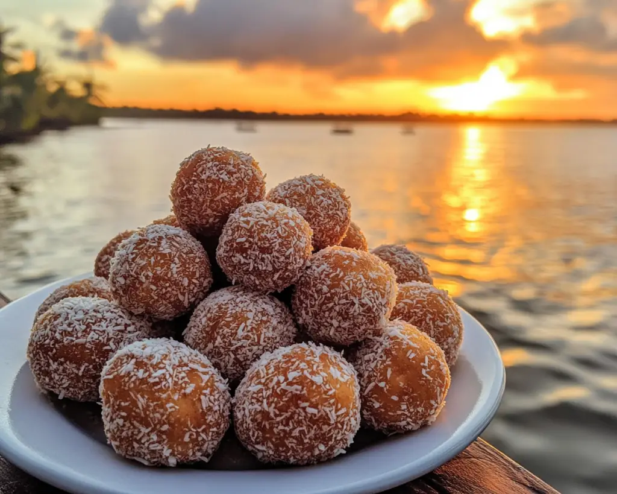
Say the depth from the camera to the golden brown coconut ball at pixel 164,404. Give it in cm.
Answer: 23.1 cm
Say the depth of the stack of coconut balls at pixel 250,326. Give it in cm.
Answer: 26.0 cm
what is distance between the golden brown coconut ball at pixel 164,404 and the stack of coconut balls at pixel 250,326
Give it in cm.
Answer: 4.2 cm
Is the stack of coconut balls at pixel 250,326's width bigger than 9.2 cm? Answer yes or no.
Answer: Yes
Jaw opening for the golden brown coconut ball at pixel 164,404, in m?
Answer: 0.037 m
